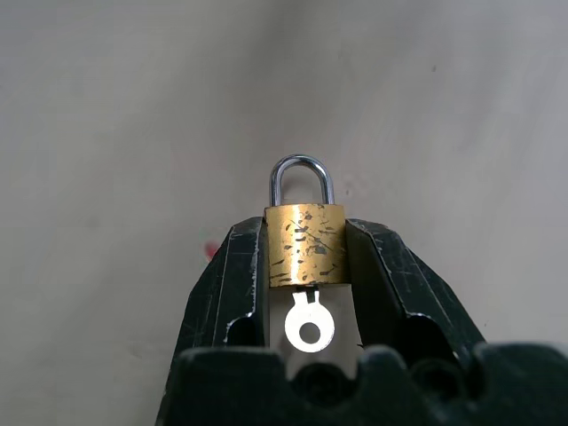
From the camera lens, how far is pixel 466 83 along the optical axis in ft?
0.497

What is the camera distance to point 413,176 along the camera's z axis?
131 mm

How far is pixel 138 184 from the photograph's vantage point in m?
0.114

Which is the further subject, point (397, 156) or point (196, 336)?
point (397, 156)

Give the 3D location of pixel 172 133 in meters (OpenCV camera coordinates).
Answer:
(-0.037, -0.027, 0.121)

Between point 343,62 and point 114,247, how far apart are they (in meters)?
0.112

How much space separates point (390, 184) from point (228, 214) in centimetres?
6.0

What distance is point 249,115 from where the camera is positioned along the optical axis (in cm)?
12.8

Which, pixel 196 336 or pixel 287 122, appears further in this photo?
pixel 287 122

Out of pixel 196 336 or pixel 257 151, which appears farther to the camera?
pixel 257 151

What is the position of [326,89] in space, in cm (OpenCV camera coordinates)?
(1.8, -4.8, 13.8)

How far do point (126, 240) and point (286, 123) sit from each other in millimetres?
67

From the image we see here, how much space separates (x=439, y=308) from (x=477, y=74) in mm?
133

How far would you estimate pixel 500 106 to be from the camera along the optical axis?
0.495 ft

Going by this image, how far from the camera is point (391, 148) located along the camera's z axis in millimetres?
134

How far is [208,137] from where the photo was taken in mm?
122

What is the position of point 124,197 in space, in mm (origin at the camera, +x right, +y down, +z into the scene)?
(-50, -5, 112)

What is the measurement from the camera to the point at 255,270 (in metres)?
0.072

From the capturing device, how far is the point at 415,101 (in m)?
0.144

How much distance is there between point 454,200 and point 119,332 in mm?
121

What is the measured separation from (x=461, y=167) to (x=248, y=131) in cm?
8.3
